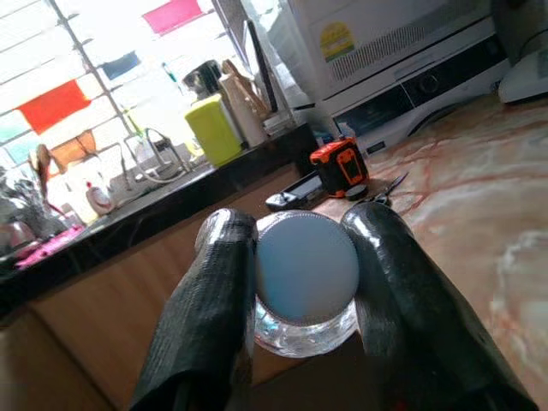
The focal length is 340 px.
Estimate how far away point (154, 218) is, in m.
1.086
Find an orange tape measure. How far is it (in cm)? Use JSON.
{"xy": [341, 165], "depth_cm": 64.1}
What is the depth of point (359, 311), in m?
0.091
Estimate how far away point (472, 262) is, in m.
0.325
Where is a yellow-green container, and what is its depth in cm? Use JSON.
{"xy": [214, 129], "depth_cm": 112.9}
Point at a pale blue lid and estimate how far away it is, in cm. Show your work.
Position in the image: (306, 266)
Endpoints: (307, 211), (307, 324)
Span in the image = 324 - 211 = 113 px
Actual span ~ 2.9 cm
Depth = focal length * actual span / span in the image = 340 * 2.9 / 113 = 8.7 cm
